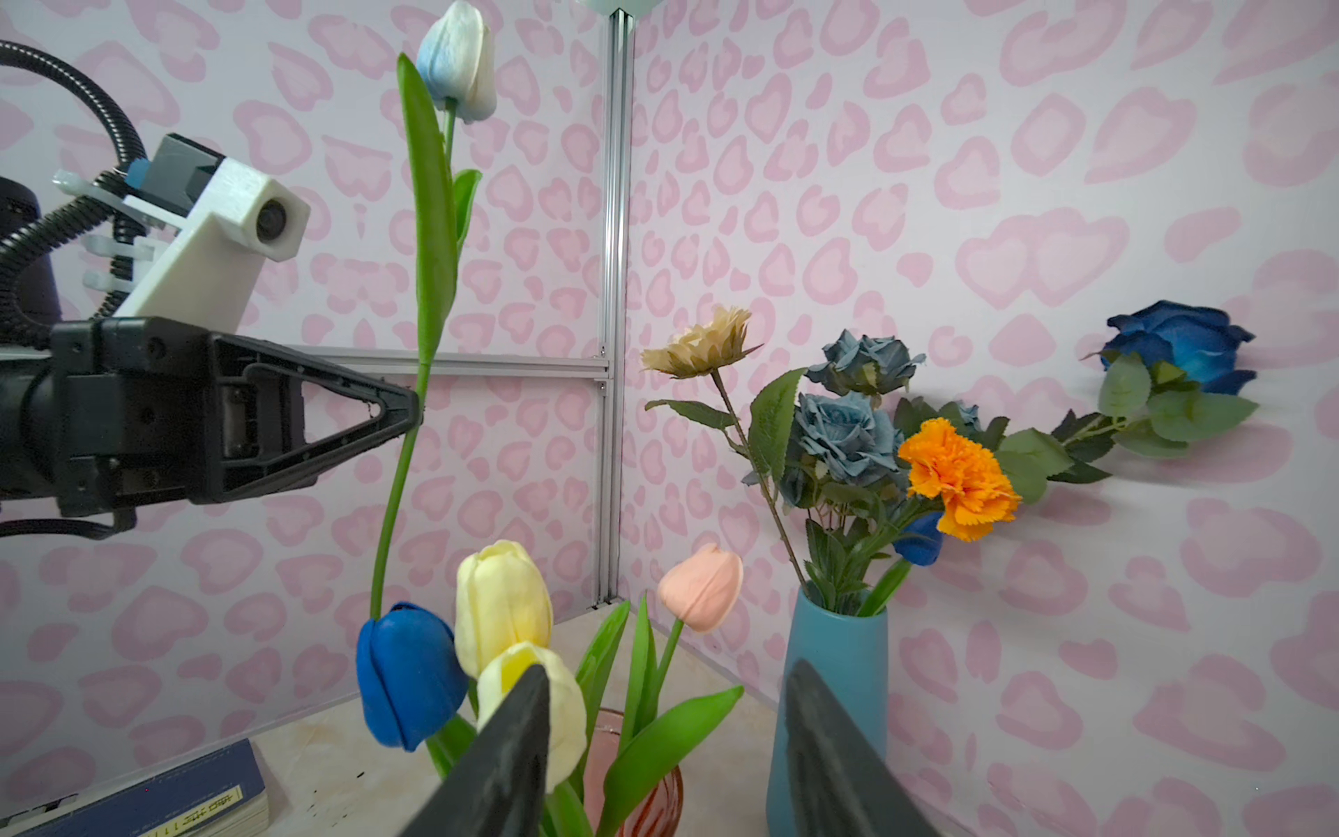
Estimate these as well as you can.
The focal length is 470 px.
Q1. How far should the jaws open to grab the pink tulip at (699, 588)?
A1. 3.4 centimetres.

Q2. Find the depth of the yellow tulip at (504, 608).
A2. 15.8 centimetres.

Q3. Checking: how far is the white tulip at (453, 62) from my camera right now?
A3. 20.6 centimetres.

